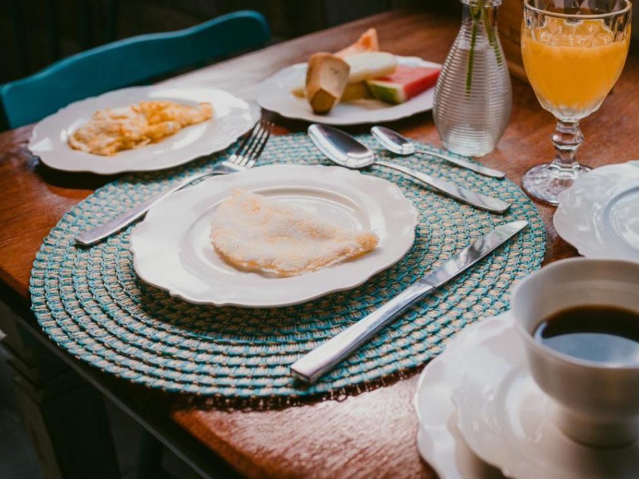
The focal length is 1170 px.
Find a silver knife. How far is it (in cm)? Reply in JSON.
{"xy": [398, 305], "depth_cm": 74.6}
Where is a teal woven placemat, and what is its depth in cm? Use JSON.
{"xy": [272, 338], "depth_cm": 73.0}
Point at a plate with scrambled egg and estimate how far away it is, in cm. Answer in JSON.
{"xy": [274, 236], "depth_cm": 80.7}
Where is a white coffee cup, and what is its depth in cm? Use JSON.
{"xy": [618, 384], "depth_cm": 59.1}
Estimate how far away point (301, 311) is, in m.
0.75
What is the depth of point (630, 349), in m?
0.63
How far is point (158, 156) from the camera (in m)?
0.97
